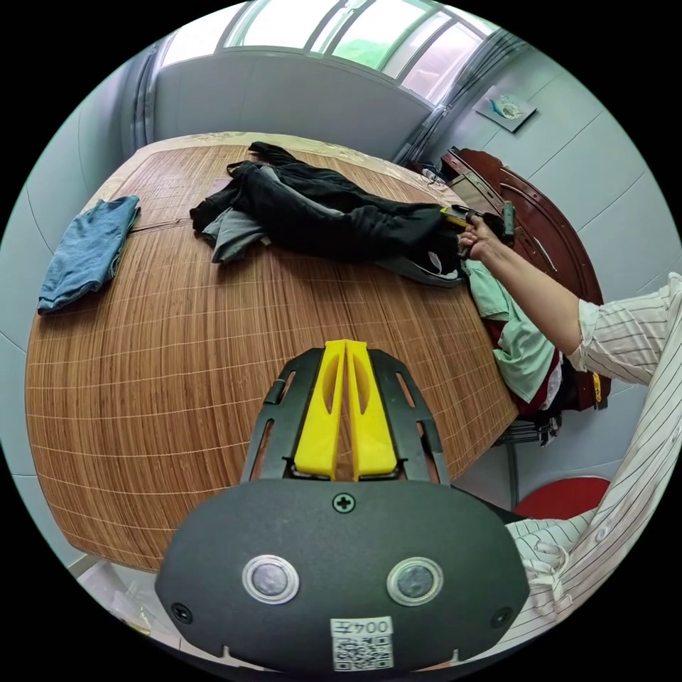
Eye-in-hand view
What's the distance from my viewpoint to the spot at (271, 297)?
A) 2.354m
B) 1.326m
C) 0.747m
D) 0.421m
D) 0.421m
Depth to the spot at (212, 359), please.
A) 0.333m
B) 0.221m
A) 0.333m
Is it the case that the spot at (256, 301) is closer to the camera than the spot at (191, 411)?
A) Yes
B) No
B) No
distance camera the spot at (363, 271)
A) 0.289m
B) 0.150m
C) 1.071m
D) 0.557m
D) 0.557m
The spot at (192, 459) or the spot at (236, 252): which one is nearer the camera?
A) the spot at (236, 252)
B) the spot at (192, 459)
B) the spot at (192, 459)
